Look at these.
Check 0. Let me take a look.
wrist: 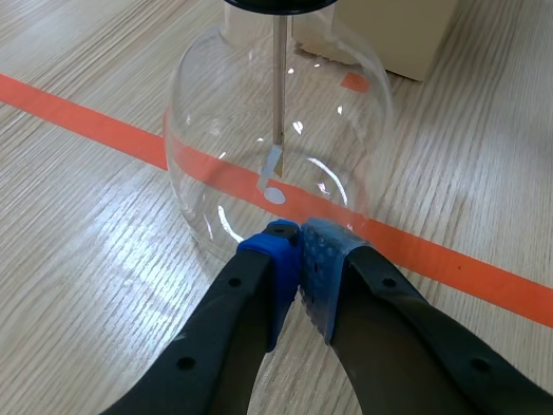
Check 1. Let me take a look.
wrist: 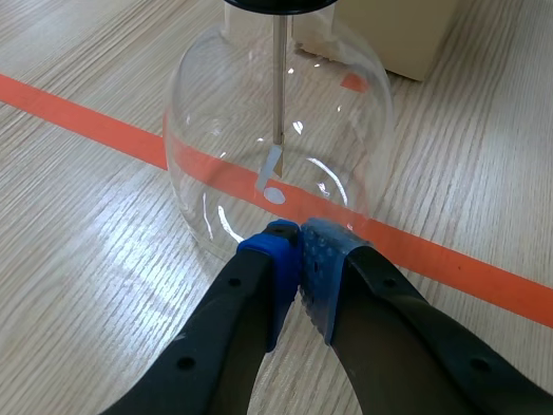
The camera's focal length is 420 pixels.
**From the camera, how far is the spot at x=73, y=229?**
20.1 cm

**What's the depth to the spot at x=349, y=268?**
11.2 cm

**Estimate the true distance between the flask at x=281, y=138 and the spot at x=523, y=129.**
18.5 cm

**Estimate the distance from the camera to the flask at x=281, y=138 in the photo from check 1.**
14.3 cm

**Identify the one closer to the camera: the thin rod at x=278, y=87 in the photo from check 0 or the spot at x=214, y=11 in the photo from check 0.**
the thin rod at x=278, y=87 in the photo from check 0

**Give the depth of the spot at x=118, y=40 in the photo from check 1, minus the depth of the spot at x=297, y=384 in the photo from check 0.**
13.0 cm

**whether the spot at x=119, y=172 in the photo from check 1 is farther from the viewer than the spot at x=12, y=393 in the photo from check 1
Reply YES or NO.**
YES

